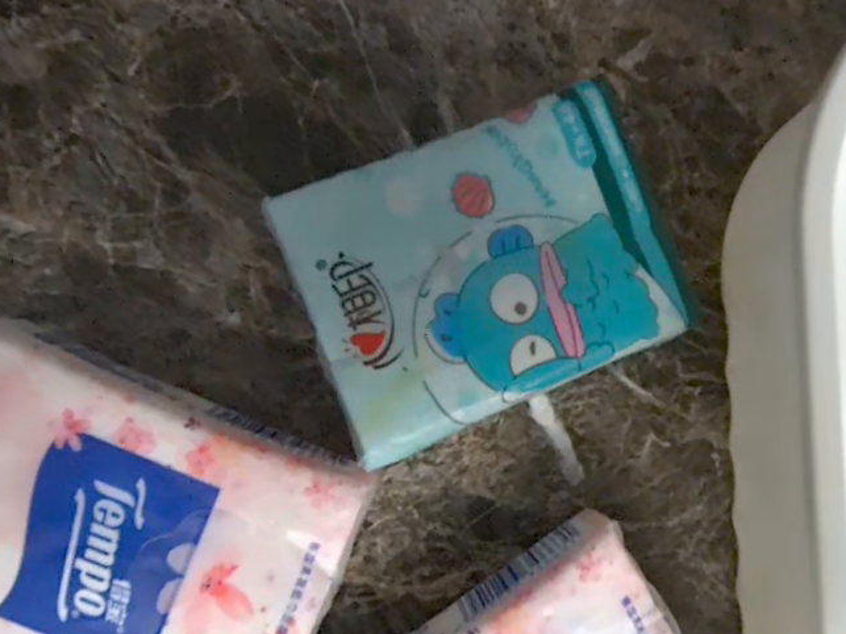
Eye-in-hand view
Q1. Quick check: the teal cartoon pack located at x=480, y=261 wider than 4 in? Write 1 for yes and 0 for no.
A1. 0

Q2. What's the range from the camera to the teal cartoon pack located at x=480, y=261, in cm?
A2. I'd estimate 16.9 cm.

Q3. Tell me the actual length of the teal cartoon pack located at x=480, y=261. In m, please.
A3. Looks like 0.069 m.

